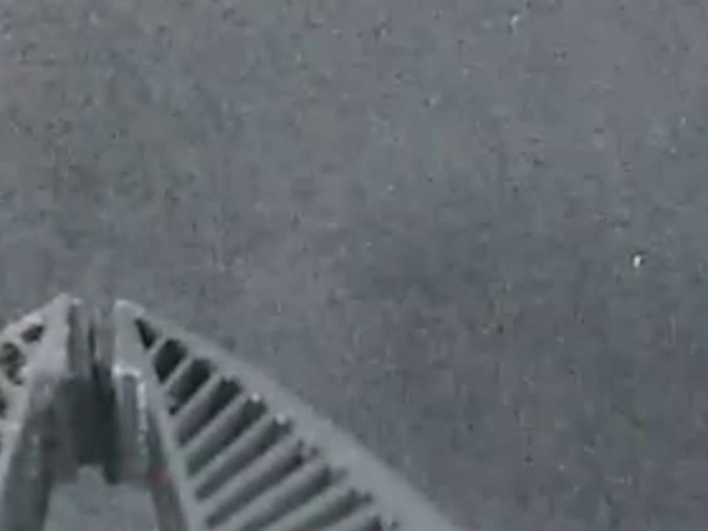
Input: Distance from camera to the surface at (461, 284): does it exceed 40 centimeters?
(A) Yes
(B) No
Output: (B) No
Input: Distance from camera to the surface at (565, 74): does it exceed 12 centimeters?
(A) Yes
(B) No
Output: (A) Yes
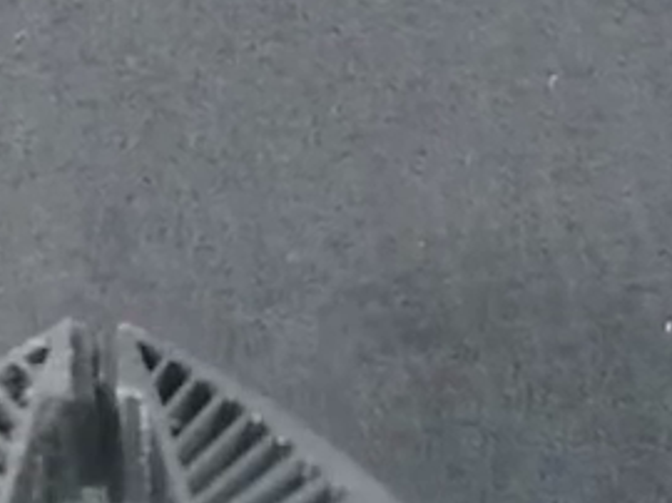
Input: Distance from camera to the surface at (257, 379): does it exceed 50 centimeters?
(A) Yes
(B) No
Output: (B) No
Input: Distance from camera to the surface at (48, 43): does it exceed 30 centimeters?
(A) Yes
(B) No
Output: (B) No
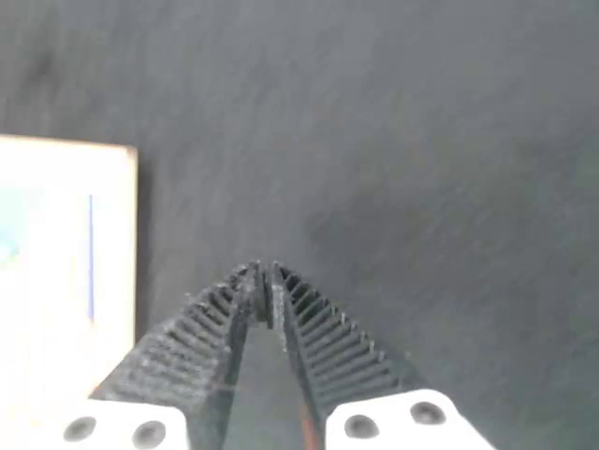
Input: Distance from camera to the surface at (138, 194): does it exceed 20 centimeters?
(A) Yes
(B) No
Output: (B) No
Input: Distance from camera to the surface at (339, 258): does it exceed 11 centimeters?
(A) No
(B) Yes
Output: (B) Yes
